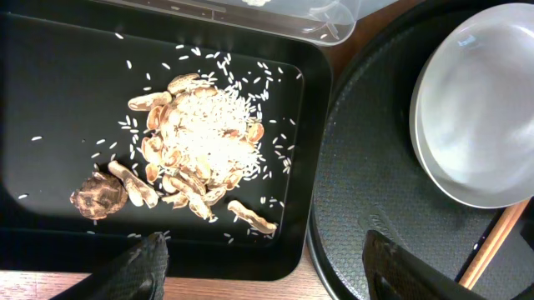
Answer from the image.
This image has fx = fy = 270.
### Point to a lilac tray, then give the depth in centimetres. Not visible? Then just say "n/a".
n/a

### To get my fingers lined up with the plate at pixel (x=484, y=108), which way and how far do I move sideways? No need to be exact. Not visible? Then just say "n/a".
Probably 22 centimetres right.

